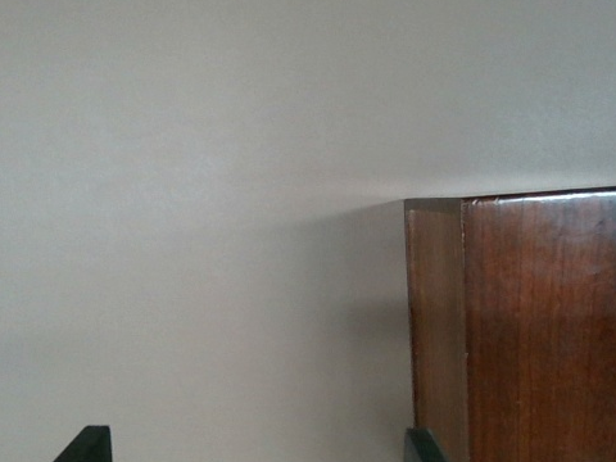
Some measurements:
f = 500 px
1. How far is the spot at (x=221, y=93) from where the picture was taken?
approximately 0.558 m
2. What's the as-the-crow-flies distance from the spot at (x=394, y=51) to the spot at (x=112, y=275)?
approximately 0.405 m
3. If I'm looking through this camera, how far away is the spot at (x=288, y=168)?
approximately 0.563 m
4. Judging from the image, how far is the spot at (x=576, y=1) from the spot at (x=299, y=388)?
approximately 0.521 m
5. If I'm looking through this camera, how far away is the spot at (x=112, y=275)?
approximately 0.571 m
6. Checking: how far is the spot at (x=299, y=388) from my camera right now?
approximately 0.578 m
